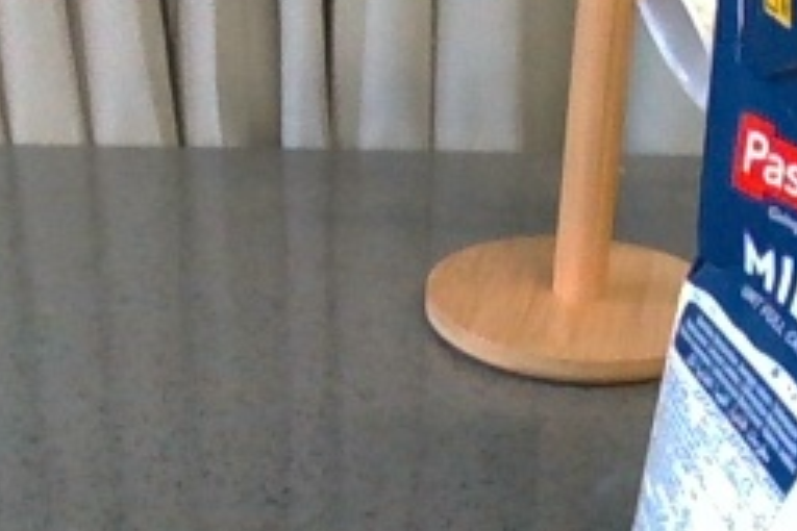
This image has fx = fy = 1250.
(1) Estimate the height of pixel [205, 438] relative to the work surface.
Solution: Measured up from the work surface, pixel [205, 438] is at 0.0 inches.
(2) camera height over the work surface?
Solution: The lens's height over the work surface is 8.5 inches.
